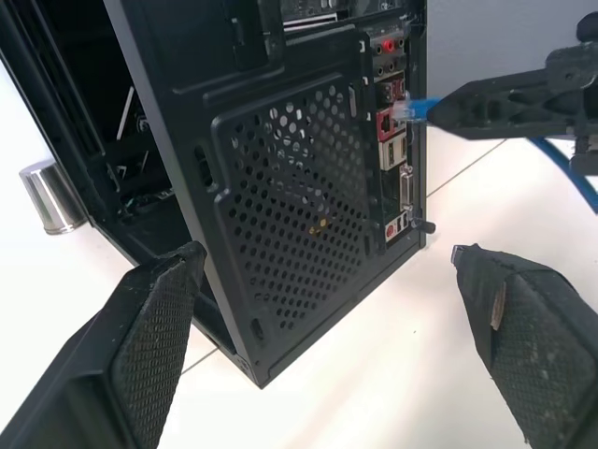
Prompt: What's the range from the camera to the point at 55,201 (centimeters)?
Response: That's 46.8cm.

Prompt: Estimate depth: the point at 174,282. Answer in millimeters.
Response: About 82mm from the camera.

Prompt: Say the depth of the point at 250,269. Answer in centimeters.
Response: 19.8cm from the camera.

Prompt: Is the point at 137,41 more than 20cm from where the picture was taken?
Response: No

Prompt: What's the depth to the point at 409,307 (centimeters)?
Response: Estimated at 27.1cm.

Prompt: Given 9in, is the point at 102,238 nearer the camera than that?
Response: No

